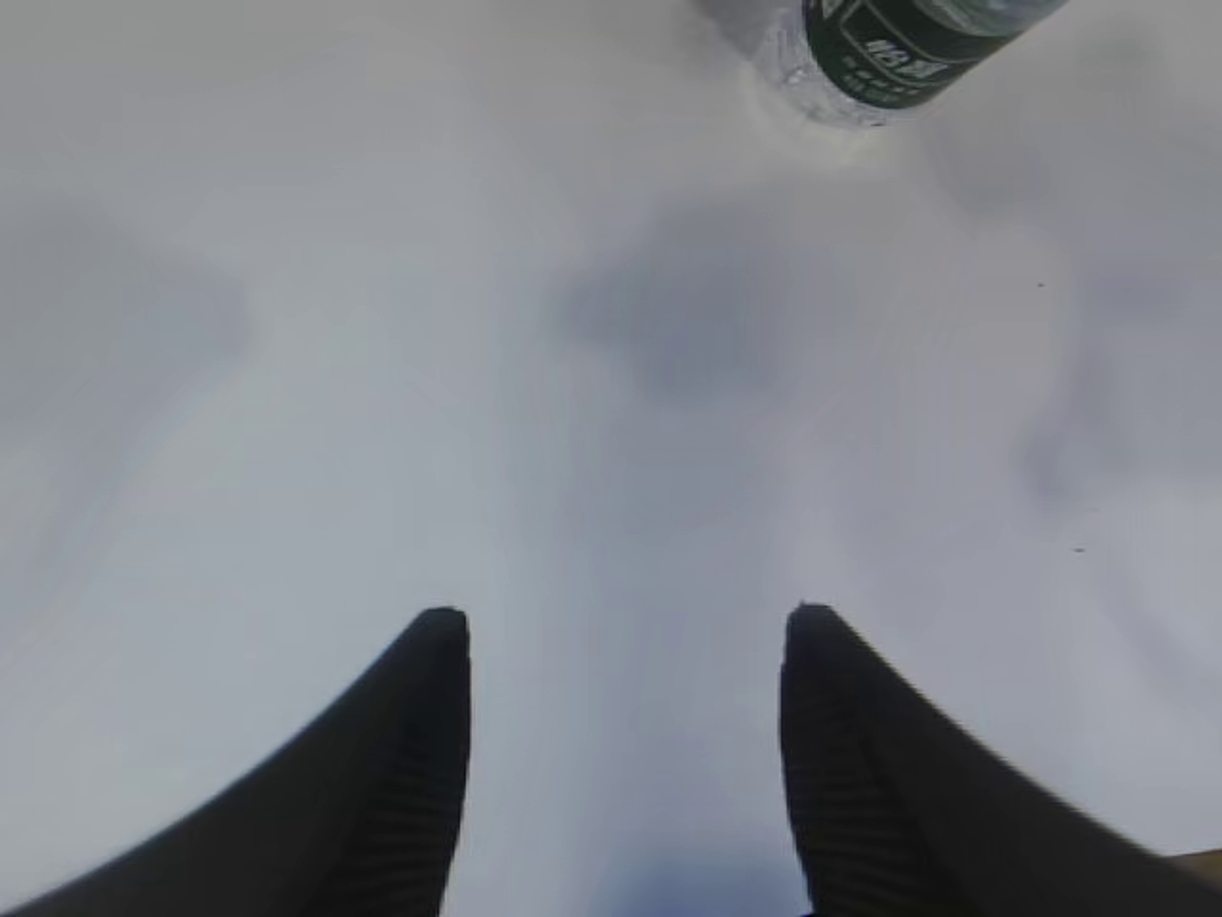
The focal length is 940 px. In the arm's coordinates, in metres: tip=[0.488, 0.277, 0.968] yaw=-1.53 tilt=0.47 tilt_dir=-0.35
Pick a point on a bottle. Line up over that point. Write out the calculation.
Bottle: pixel (854, 62)
Spot straight below the gripper: (512, 557)
Offset right in the picture ≈ 0.099 m
Offset up in the picture ≈ 0.153 m
Picture right, in the arm's axes = (cos(yaw), sin(yaw)) = (cos(-1.53), sin(-1.53)) = (0.041, -0.999)
Picture up, in the arm's axes = (-sin(yaw), cos(yaw)) = (0.999, 0.041)
Move = offset right × picture right + offset up × picture up = 0.099 × (0.041, -0.999) + 0.153 × (0.999, 0.041) = (0.157, -0.093) m
New position = tip + move = (0.488, 0.277) + (0.157, -0.093) = (0.645, 0.184) m
Length of the move = √(0.157² + (-0.093)²) = 0.182 m
Lined up before moving (within 0.02 m)? 0.182 ≥ 0.02, so no
